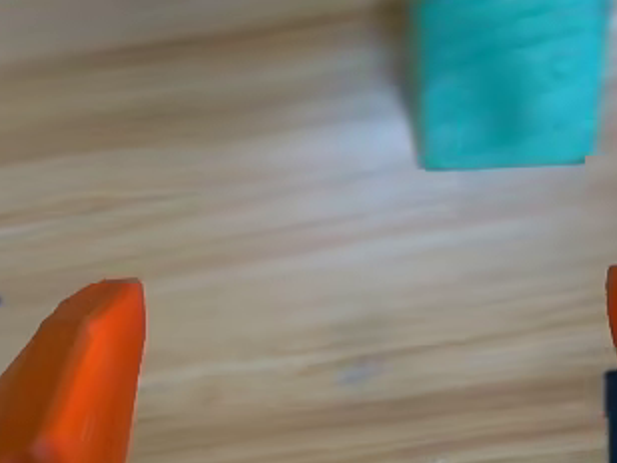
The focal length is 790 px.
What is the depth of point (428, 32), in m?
0.167
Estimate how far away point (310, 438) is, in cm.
27.4
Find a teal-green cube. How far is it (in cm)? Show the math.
Pixel: (510, 32)
Opposite edges: (412, 67), (604, 59)
Size in pixels = sqrt((604 - 412)^2 + (67 - 59)^2) = 192 px
Physical size: about 4.1 cm
Depth = focal length * physical size / size in pixels = 790 * 4.1 / 192 = 16.9 cm
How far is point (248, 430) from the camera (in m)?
0.272
